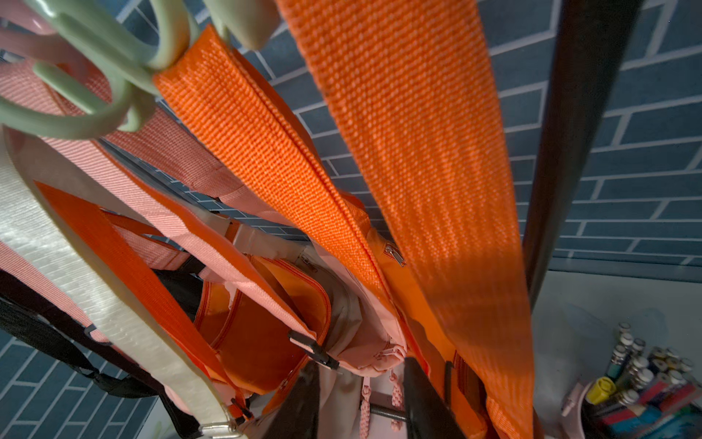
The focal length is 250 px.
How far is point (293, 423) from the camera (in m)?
0.065
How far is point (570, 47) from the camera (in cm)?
6.5
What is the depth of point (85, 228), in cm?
16.0
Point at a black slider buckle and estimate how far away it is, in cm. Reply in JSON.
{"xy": [315, 352], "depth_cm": 26.2}
